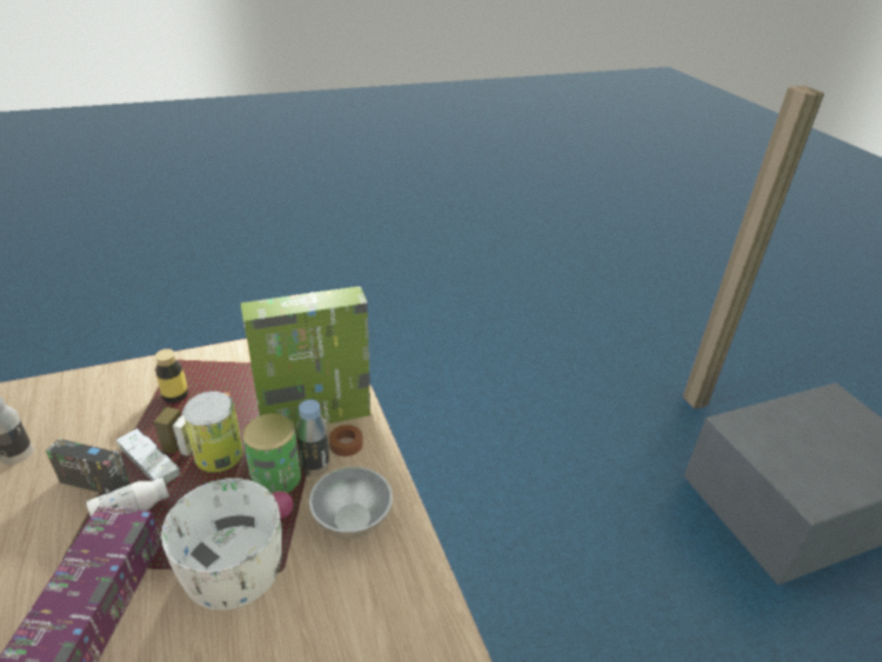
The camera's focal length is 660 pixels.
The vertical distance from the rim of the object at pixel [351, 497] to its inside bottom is 1.8 inches.
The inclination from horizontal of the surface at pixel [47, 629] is 0 deg.
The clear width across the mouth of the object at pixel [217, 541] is 5.6 inches.
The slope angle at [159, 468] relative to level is 1 deg.
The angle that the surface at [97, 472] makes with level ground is 90 deg.
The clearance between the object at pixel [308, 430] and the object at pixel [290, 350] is 2.6 inches.
